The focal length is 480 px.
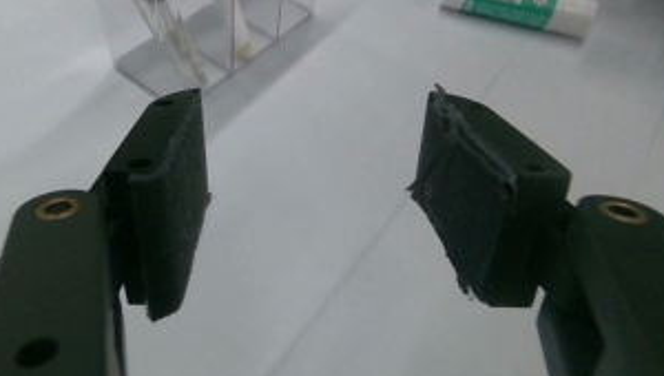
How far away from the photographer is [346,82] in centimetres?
28.6

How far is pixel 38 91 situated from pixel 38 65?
0.02 m

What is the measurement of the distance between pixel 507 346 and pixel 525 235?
0.454ft

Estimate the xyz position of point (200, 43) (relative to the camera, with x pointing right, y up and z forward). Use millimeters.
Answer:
(-67, 74, 236)

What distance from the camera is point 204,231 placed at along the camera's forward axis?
0.21 m

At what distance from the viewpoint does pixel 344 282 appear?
21.2cm

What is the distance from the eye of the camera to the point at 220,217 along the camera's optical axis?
220 mm

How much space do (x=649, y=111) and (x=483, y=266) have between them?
281 mm

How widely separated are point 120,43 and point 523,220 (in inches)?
9.15

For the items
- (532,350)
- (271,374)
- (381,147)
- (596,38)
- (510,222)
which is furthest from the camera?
(596,38)

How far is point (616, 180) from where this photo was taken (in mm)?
273

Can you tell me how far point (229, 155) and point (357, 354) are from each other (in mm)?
114

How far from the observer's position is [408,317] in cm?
20.8

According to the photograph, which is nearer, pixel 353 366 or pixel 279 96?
pixel 353 366

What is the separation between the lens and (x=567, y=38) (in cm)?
34.5

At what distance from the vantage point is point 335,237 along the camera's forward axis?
0.22 meters

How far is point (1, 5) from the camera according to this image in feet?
0.93

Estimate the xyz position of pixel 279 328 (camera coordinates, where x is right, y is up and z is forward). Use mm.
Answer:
(-22, -57, 196)

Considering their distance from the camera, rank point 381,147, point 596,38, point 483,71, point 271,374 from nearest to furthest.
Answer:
point 271,374 → point 381,147 → point 483,71 → point 596,38

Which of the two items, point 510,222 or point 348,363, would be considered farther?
point 348,363

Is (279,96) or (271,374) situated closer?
(271,374)

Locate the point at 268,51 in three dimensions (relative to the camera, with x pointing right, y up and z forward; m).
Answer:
(-0.039, 0.084, 0.293)

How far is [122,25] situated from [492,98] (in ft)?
0.70
